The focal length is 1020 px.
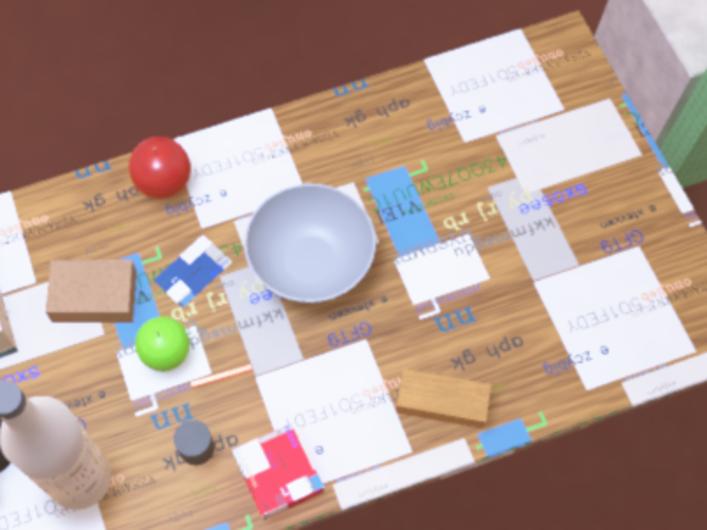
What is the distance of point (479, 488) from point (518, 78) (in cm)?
100.3

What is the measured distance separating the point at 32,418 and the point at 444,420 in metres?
0.484

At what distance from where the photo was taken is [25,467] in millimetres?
961

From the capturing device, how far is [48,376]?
1.198 metres

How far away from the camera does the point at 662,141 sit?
236.6 centimetres

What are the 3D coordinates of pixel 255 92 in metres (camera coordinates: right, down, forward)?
(-0.241, -0.420, 2.503)

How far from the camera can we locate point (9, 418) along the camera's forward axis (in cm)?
88.3

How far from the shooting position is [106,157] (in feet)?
7.925

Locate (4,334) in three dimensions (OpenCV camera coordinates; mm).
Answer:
(-405, 80, 1155)

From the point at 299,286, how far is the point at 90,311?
0.254m

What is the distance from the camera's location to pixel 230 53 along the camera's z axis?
255.0cm

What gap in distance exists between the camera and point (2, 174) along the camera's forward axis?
238.8 cm

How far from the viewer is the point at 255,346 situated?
1223 mm

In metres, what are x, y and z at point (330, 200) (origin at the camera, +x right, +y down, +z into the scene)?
(-0.029, -0.079, 1.269)

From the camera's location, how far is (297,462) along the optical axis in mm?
1136
